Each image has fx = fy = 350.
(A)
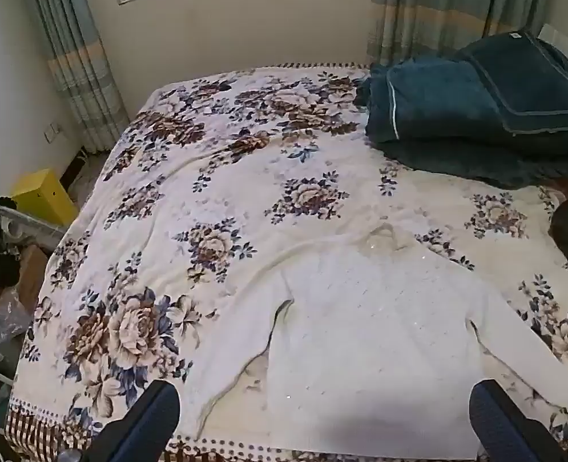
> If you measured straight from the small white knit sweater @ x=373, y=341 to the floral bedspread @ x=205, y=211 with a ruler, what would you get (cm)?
53.1 cm
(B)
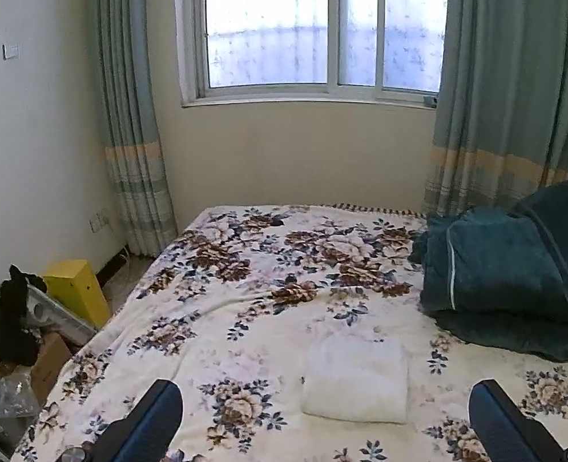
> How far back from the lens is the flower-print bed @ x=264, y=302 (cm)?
99.0 cm
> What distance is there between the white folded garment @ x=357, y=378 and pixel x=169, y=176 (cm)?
161.1 cm
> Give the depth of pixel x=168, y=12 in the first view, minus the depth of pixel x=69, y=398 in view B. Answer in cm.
75.5 cm
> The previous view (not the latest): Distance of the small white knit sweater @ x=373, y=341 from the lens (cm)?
60.9 cm
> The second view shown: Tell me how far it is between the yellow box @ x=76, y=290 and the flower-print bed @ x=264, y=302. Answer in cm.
104.3 cm
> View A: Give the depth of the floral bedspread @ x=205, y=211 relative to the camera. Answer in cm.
89.7 cm
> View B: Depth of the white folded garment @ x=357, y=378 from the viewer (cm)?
71.4 cm
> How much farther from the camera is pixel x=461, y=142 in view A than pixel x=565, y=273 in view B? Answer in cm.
19.0 cm
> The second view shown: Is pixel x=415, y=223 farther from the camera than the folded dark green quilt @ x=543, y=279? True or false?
true
